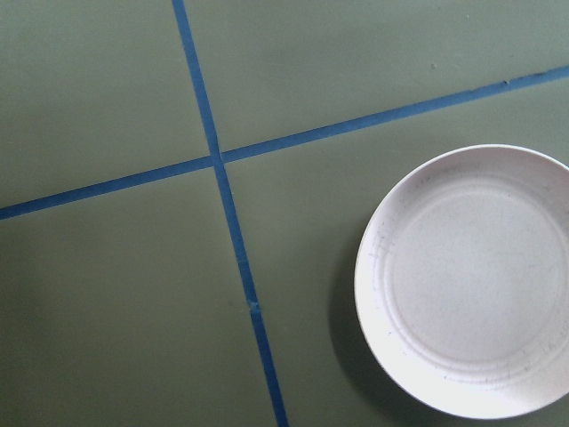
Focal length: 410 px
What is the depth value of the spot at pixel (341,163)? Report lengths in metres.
I'd estimate 0.323 metres.
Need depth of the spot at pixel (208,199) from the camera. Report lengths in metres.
The spot at pixel (208,199) sits about 0.317 metres away.
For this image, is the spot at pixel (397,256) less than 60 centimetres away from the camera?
yes
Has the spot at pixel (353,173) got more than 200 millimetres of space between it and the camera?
yes
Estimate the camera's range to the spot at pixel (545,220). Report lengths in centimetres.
Its depth is about 31.8 centimetres.
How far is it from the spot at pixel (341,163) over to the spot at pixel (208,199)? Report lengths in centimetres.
Around 10.7 centimetres.
